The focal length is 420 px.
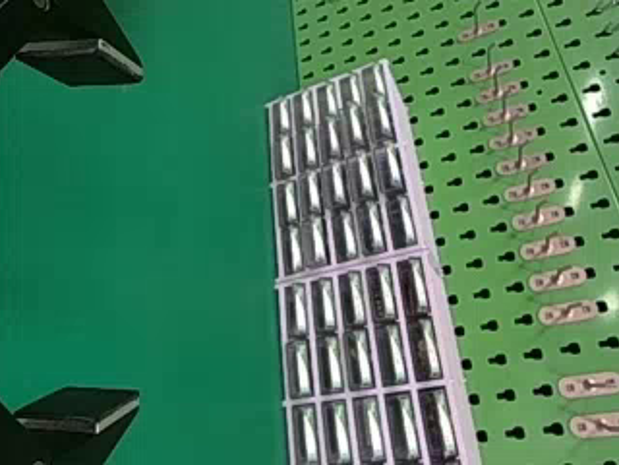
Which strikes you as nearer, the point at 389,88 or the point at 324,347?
the point at 324,347

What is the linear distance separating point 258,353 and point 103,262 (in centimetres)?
24.2

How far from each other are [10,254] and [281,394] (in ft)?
1.211

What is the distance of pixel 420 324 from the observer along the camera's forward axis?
1.651 ft

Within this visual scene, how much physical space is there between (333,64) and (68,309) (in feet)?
2.496

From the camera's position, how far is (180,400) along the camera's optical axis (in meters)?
0.401

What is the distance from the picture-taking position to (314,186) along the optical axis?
62.5 centimetres

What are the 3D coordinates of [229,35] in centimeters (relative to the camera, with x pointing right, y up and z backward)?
(-12.7, 31.4, -67.9)

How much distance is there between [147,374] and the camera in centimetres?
37.4

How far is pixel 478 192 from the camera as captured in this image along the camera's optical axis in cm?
68.0

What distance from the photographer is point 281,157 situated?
26.56 inches

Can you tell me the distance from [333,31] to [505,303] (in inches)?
27.31

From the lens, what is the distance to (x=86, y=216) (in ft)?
1.169

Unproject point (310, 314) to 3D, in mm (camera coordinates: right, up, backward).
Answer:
(3, -112, -572)

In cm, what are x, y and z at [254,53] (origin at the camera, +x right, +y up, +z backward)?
(-9.6, 31.8, -75.2)

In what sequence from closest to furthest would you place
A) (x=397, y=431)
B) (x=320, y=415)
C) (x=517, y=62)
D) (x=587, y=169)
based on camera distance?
(x=397, y=431) < (x=320, y=415) < (x=587, y=169) < (x=517, y=62)

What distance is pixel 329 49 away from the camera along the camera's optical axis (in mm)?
931

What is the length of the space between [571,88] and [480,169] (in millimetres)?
202

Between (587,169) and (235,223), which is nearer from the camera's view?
(235,223)

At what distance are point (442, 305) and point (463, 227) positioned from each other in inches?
6.63

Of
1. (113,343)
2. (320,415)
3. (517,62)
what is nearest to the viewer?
(113,343)

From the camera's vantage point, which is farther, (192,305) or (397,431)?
(397,431)

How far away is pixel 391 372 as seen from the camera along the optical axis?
501 mm
